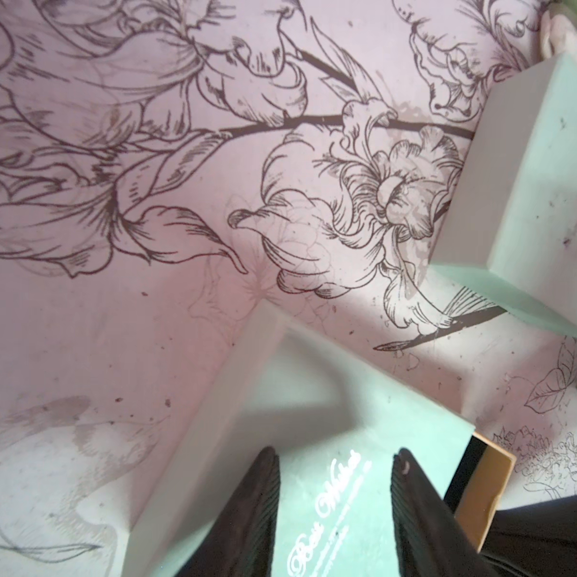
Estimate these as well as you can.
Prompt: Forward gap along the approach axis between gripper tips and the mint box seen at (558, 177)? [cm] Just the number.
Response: 7.9

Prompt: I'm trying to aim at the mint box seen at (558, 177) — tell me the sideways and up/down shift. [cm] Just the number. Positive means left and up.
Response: (-9.5, 6.4)

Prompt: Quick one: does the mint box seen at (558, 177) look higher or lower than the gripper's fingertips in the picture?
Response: higher

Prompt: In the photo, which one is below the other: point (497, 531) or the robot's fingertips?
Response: point (497, 531)

